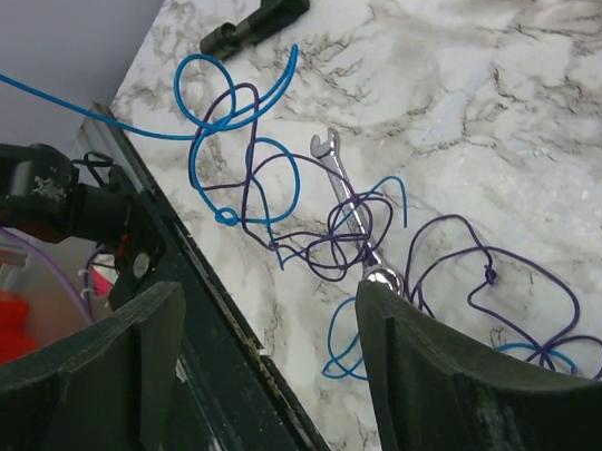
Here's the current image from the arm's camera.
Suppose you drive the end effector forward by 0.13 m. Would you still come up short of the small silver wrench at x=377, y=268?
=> no
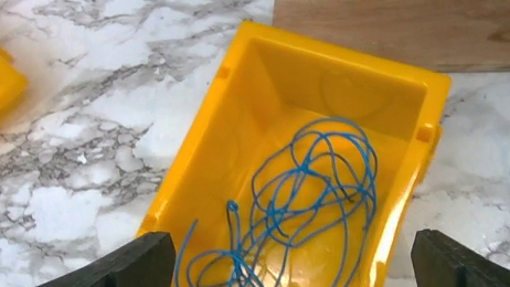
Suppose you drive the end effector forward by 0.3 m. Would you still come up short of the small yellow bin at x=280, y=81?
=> no
